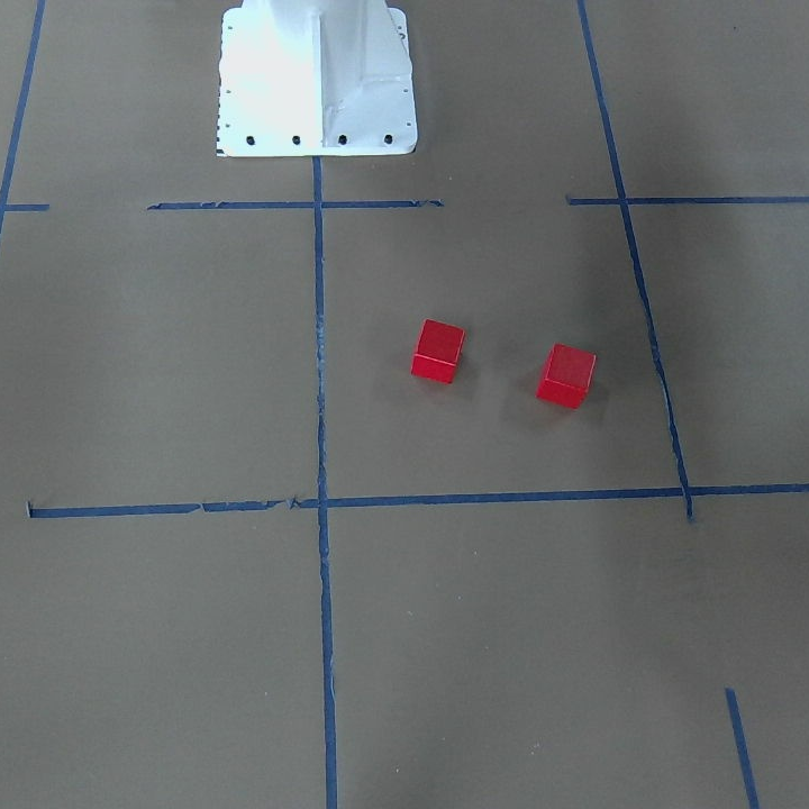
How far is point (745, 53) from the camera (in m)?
1.14
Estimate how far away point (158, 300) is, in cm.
92.9
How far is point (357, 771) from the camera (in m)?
0.73
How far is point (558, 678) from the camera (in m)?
0.77
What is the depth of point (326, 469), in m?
0.85
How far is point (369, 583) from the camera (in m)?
0.80
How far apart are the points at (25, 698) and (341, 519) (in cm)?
34.9
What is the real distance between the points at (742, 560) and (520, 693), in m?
0.28
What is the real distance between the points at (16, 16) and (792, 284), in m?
1.12
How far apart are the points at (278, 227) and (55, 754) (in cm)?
63.1
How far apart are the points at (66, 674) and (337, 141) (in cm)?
71.2
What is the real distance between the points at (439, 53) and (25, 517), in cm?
83.5
